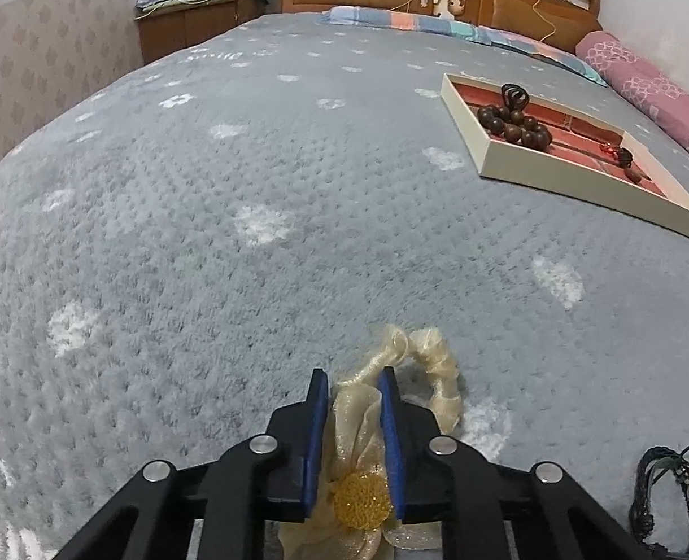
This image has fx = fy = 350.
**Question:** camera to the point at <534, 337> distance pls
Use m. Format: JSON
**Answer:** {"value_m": 0.163}

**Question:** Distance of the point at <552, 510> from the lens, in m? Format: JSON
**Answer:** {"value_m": 0.048}

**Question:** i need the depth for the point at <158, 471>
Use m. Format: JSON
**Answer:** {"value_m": 0.061}

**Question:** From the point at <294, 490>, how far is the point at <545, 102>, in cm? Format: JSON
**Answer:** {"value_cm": 55.4}

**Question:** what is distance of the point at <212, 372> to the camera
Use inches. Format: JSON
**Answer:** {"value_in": 5.4}

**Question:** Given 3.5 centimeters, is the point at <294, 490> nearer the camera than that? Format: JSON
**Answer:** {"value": false}

